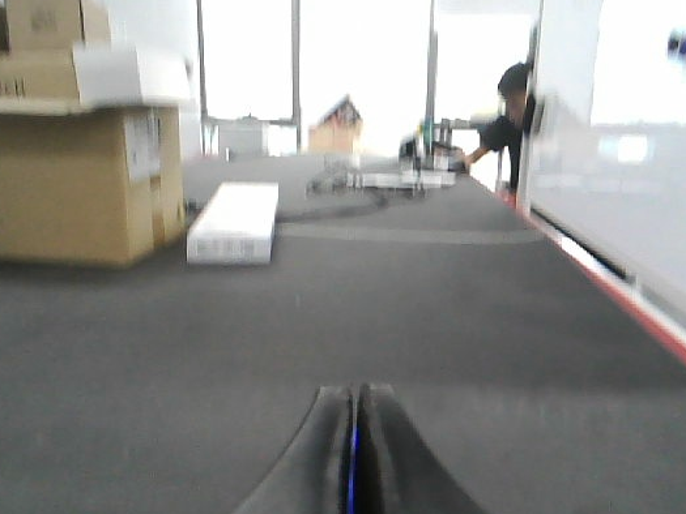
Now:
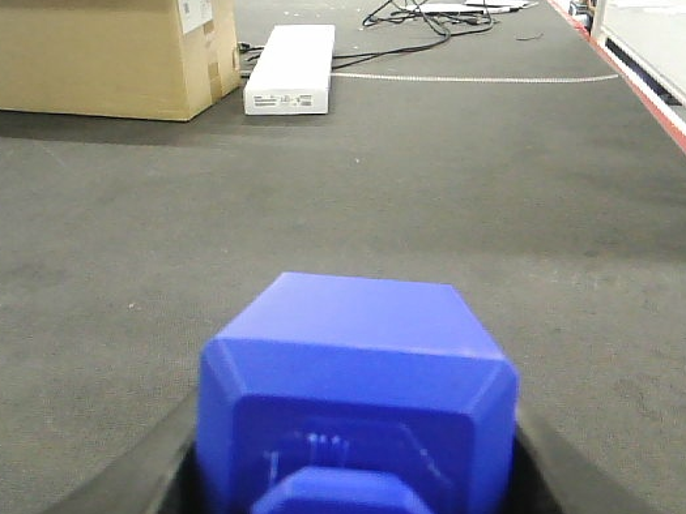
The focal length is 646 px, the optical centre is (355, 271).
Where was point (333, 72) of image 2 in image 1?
[277, 229]
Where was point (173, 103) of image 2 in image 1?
[112, 247]
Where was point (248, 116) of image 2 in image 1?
[190, 265]
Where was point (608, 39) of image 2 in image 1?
[531, 208]
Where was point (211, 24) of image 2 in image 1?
[158, 177]
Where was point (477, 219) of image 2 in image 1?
[419, 355]
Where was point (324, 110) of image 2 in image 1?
[266, 261]
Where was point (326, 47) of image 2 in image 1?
[270, 202]
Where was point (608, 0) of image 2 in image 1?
[530, 174]
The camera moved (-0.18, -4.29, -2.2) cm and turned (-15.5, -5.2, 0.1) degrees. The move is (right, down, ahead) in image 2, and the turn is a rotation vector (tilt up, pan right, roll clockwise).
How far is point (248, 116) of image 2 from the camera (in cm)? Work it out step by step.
Same point in image 1: (190, 265)
Lens distortion: small
With the camera's turn undone = (190, 265) rotated by (15.5, 5.2, -0.1) degrees = (246, 87)
Parallax in y = 87 - 116 = -29 px
Pixels from centre = 87 - 271 = -184 px
Depth = (focal length * move down - pixels from centre * move ahead) / parallax = (646 * (-4.29) - (-184) * (-2.2)) / (-29) = (-2771.34 - 404.8) / (-29) = -3176.14 / (-29) = 109.5 cm
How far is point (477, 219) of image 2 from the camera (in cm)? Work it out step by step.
Same point in image 1: (419, 355)
Lens distortion: small
With the camera's turn undone = (419, 355) rotated by (15.5, 5.2, -0.1) degrees = (479, 179)
Parallax in y = 179 - 219 = -40 px
Pixels from centre = 179 - 271 = -92 px
Depth = (focal length * move down - pixels from centre * move ahead) / parallax = (646 * (-4.29) - (-92) * (-2.2)) / (-40) = (-2771.34 - 202.4) / (-40) = -2973.74 / (-40) = 74.3 cm
